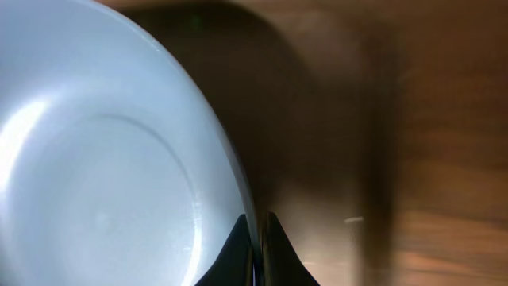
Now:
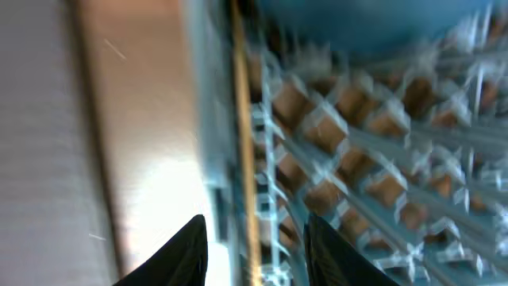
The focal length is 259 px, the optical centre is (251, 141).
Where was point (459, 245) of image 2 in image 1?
out of view
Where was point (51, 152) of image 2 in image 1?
out of view
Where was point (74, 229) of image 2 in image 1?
out of view
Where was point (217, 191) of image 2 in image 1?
moved
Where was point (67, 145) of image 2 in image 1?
out of view
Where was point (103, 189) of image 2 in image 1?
out of view
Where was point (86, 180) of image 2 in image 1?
out of view
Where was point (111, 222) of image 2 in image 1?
out of view
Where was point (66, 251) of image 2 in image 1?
out of view
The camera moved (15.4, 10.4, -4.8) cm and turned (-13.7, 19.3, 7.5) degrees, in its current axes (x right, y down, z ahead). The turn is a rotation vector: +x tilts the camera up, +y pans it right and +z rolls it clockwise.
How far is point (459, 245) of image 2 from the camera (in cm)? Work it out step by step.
In image 1: out of view, so can't triangulate
Depth ≈ 23.7 cm
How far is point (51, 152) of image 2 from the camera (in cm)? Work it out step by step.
In image 1: out of view, so can't triangulate
Depth ≈ 21.0 cm
